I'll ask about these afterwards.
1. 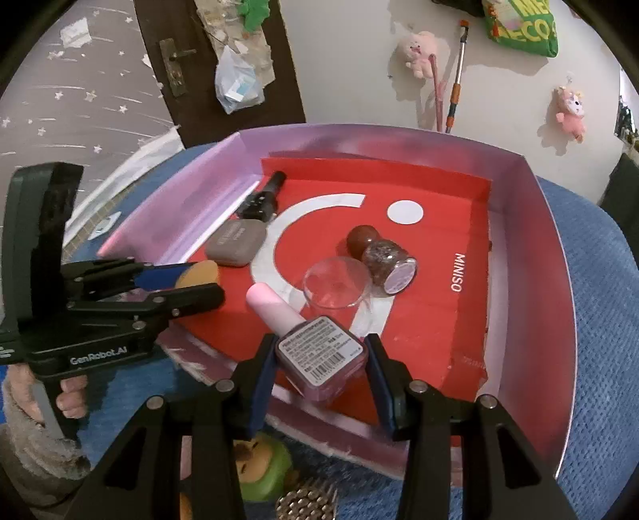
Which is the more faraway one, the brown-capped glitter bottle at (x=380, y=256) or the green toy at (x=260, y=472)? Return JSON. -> {"result": "brown-capped glitter bottle"}
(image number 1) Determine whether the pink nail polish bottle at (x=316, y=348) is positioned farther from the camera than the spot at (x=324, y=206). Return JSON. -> {"result": false}
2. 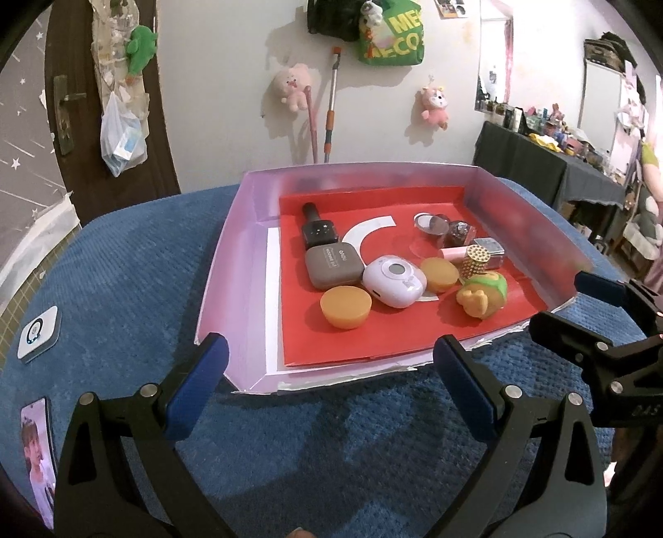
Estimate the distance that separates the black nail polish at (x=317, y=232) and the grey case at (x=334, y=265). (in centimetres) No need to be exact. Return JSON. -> {"result_cm": 5}
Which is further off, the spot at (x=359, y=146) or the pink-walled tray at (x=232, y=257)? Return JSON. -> {"result": "spot at (x=359, y=146)"}
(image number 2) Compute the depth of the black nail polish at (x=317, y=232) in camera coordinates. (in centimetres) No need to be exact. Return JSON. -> {"result_cm": 25}
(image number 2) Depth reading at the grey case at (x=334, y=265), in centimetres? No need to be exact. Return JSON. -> {"result_cm": 22}
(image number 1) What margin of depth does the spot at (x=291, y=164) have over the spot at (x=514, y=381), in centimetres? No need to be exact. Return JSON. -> {"result_cm": 17}
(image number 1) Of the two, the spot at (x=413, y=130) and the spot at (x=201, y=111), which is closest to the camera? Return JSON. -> {"result": "spot at (x=413, y=130)"}
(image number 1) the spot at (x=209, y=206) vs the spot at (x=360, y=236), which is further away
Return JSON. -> {"result": "spot at (x=209, y=206)"}
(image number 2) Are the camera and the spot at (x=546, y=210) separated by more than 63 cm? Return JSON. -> {"result": false}
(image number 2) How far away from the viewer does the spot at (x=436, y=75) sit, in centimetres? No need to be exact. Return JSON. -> {"result_cm": 101}
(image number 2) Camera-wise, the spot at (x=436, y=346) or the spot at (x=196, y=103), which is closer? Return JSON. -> {"result": "spot at (x=436, y=346)"}
